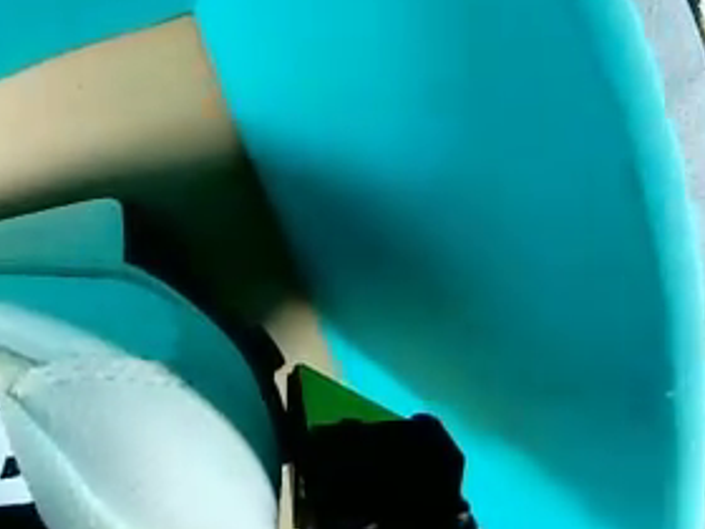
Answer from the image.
1. What's the distance to point (351, 159) from the camera position? In cm, please. Leave out the unit.
10
2. how far between point (172, 76) and point (542, 343)
In cm, please. Leave out the unit.
13
3. What's the extra depth of point (542, 343) beyond point (683, 361)? In cm, please. Leave out the unit.
2
4. Note to self: check how much farther point (172, 76) is from the camera than point (542, 331). In cm, please. Leave out the unit.
7
5. How far does the camera sit from point (222, 265)? In cm, please. Leave out the unit.
16
6. What is the depth value of point (323, 222)? In cm, please. Leave out the unit.
13
